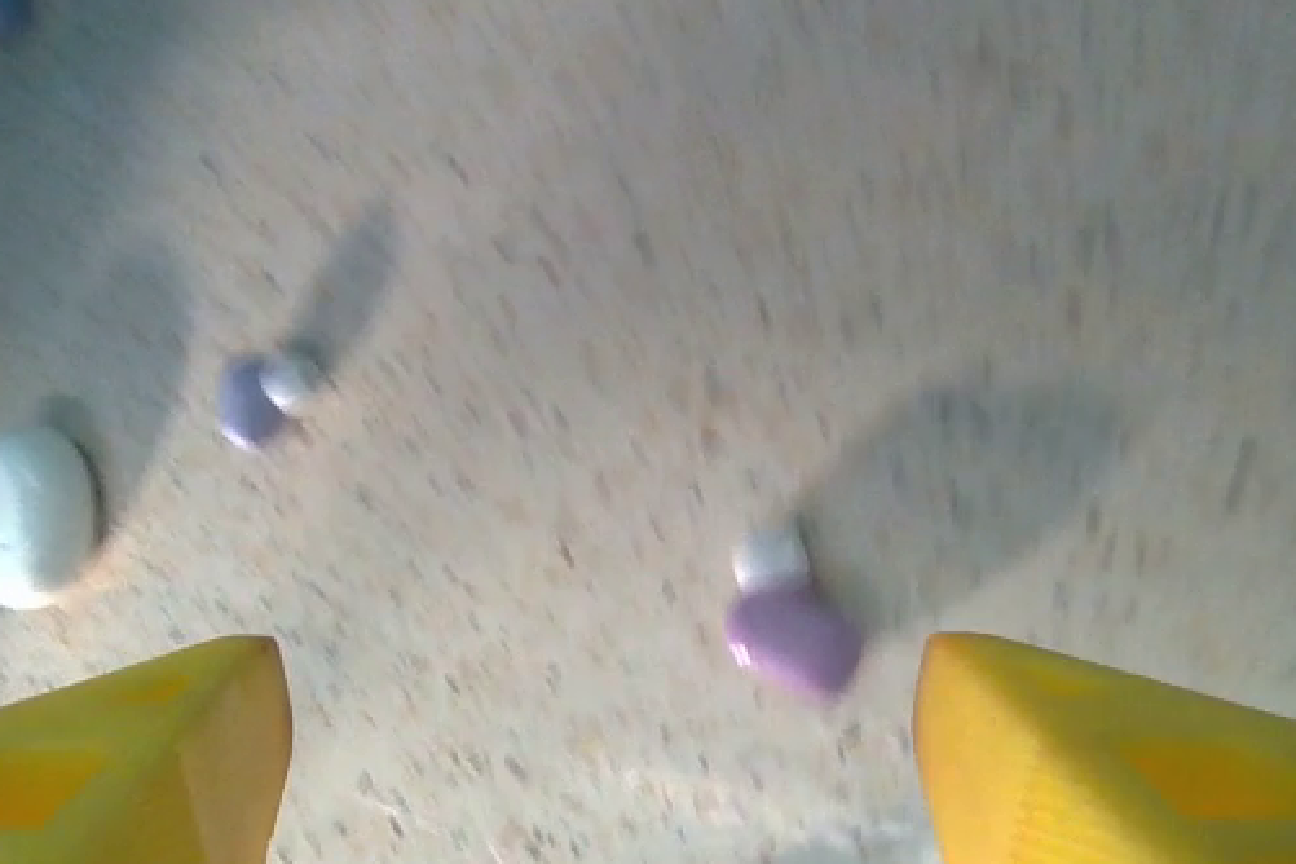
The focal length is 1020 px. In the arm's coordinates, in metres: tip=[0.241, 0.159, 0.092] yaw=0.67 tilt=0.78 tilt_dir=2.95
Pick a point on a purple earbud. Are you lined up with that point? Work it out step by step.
Purple earbud: pixel (795, 637)
Going straight down, the gripper lands at: (877, 574)
Offset right in the picture ≈ -0.009 m
Offset up in the picture ≈ -0.008 m
Picture right, in the arm's axes = (cos(yaw), sin(yaw)) = (cos(0.67), sin(0.67)) = (0.784, 0.621)
Picture up, in the arm's axes = (-sin(yaw), cos(yaw)) = (-0.621, 0.784)
Move = offset right · picture right + offset up · picture up = -0.009 · (0.784, 0.621) + (-0.008) · (-0.621, 0.784) = (-0.002, -0.012) m
Goal = tip + move = (0.241, 0.159) + (-0.002, -0.012) = (0.239, 0.147) m
Distance to move = √((-0.002)² + (-0.012)²) = 0.012 m
Lined up (within 0.02 m)? 0.012 < 0.02, so yes
